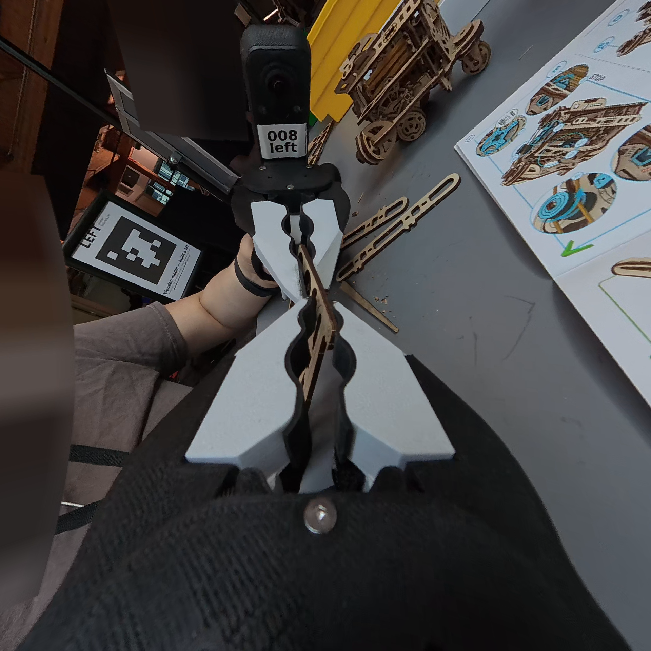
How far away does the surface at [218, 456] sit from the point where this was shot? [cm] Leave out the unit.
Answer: 6.4
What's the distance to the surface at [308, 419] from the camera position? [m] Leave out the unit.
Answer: 0.221
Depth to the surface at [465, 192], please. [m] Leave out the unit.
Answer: 0.191
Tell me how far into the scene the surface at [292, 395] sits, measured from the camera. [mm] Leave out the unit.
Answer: 80
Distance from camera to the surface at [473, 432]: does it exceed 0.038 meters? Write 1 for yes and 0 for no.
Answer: 1
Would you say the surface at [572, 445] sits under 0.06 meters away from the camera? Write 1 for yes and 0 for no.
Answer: 0
